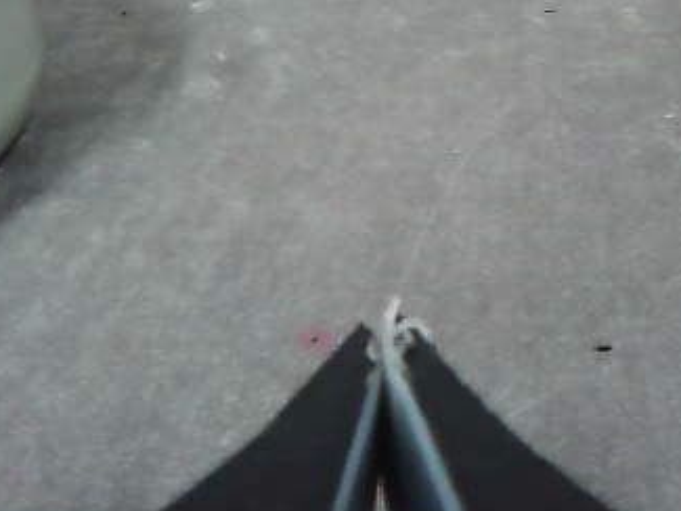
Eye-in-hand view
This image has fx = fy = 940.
Is pixel (258, 214) nearer to the camera than pixel (583, 9), or the other way round? pixel (258, 214)
How far is pixel (526, 5) from me, looking through this camera (cm)? Digits only. 47.3
Estimate how far pixel (258, 214) lies from pixel (583, 9) in the physical scene. Report lengths in cm. Digits only. 22.2
